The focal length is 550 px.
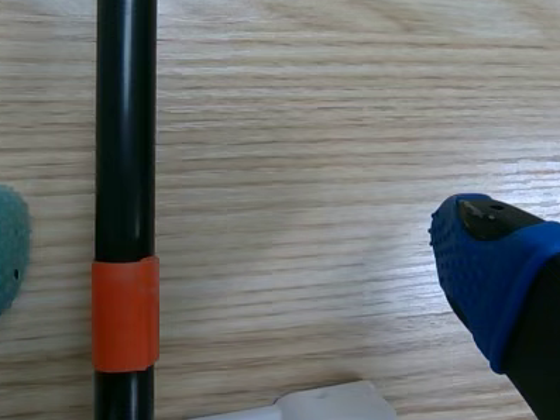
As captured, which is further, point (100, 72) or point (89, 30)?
point (89, 30)

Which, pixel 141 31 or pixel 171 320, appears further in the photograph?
pixel 171 320

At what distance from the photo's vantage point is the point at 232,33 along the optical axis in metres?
0.135

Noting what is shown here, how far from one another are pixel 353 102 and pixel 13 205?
86 mm

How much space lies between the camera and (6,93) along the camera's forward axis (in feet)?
0.403

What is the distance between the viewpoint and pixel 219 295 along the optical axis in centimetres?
14.3

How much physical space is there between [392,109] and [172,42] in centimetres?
6.1

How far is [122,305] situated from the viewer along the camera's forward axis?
105 millimetres

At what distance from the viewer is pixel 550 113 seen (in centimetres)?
16.4

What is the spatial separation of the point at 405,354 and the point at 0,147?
0.393ft

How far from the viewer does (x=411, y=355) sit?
0.161 meters

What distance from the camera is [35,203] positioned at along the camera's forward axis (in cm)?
12.8

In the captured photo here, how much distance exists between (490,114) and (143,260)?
10.8 cm

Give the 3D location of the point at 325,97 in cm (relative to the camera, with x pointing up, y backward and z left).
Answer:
(2.9, -14.4, -1.2)

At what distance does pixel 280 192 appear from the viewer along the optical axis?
0.473ft

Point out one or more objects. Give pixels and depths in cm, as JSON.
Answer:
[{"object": "rod", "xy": [127, 69], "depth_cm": 10.3}]

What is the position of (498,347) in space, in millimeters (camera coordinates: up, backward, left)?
(-25, -99, -39)

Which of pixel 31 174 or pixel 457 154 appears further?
pixel 457 154
